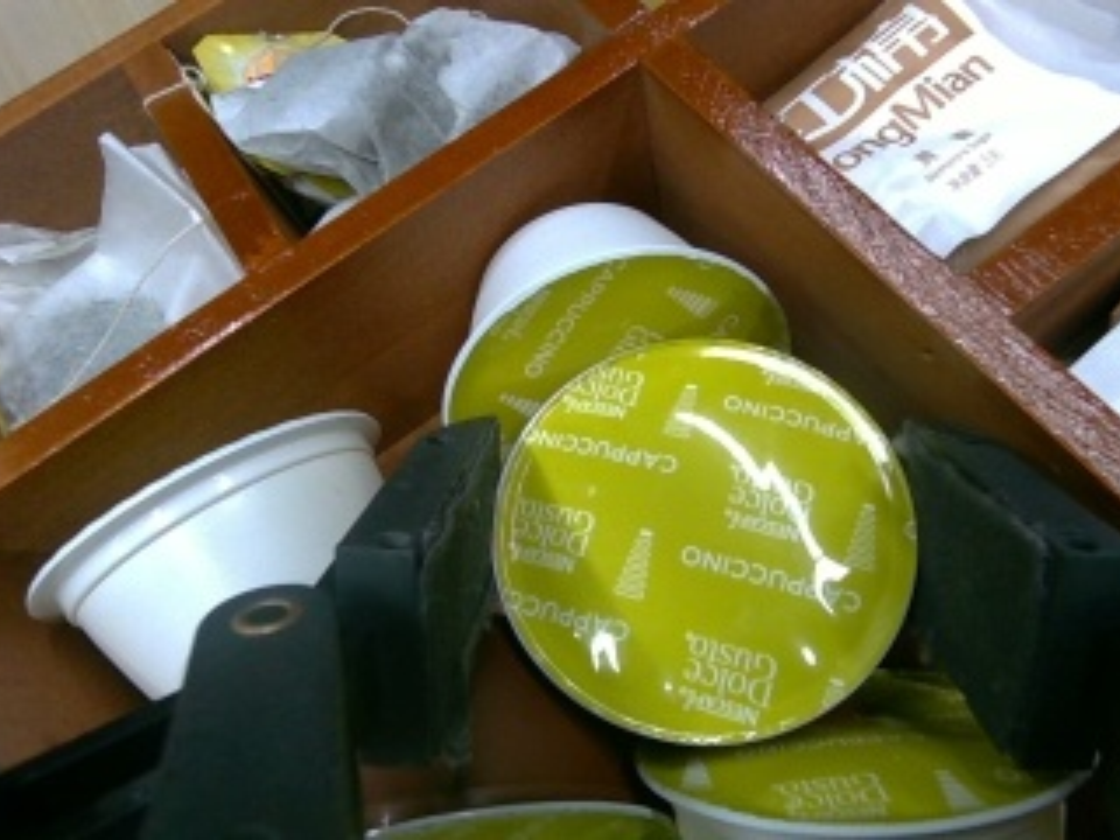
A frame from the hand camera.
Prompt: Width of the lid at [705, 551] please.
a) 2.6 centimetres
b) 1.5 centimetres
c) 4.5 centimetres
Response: c

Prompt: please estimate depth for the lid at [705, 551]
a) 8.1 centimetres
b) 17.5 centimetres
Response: a

